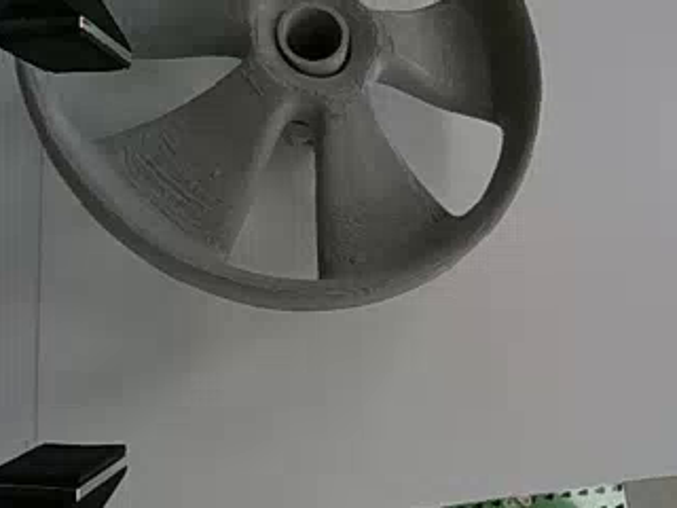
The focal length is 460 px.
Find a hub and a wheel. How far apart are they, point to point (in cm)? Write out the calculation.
Hub: at (312, 32), depth ≈ 25.3 cm
Wheel: at (159, 178), depth ≈ 23.7 cm
Gap across the image ≈ 11.4 cm
Depth gap = 25.3 - 23.7 = 1.6 cm
Total distance = sqrt(gap across the image^2 + depth gap^2) = sqrt(11.4^2 + 1.6^2) = 11.5 cm
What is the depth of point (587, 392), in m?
0.349
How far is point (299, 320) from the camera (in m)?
0.333
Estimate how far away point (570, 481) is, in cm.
33.8
